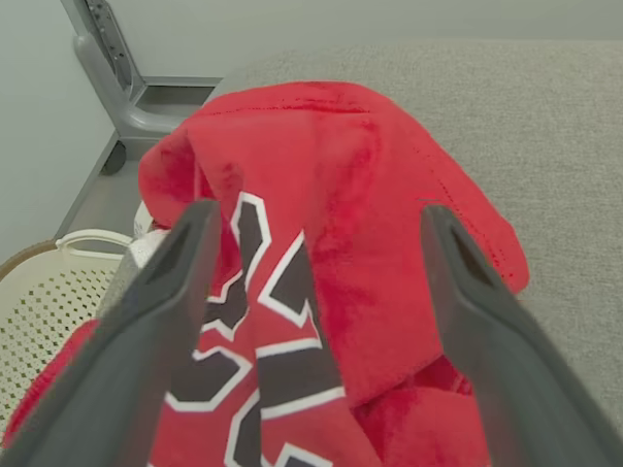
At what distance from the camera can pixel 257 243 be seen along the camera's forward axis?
0.505ft

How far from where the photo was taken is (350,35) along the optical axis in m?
0.766

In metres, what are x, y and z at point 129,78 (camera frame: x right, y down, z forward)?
(-0.308, -0.261, 0.826)

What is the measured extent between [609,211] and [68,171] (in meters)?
0.656

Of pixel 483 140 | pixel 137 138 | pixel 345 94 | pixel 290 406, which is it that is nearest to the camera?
pixel 290 406

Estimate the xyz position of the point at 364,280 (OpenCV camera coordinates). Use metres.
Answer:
(0.020, 0.018, 0.197)

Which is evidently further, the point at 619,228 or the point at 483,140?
the point at 483,140

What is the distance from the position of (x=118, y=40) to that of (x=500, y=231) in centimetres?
77.4

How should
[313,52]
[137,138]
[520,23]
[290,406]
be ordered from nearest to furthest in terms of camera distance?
[290,406] < [313,52] < [520,23] < [137,138]

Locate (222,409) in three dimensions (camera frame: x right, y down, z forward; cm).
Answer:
(-2.6, 5.0, 14.8)

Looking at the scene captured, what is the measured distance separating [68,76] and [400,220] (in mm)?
633

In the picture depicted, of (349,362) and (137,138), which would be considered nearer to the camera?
(349,362)

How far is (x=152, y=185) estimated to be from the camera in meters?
0.256

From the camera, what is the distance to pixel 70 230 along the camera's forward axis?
2.311 ft

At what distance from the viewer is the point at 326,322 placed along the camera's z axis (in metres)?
0.189

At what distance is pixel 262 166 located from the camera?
0.561ft

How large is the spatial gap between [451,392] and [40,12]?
66.9 centimetres

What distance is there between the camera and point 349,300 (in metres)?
0.192

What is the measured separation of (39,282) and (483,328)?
0.628 metres

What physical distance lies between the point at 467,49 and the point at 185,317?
39.0cm

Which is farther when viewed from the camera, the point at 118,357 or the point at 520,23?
the point at 520,23

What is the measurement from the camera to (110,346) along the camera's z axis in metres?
0.070

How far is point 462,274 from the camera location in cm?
8.4
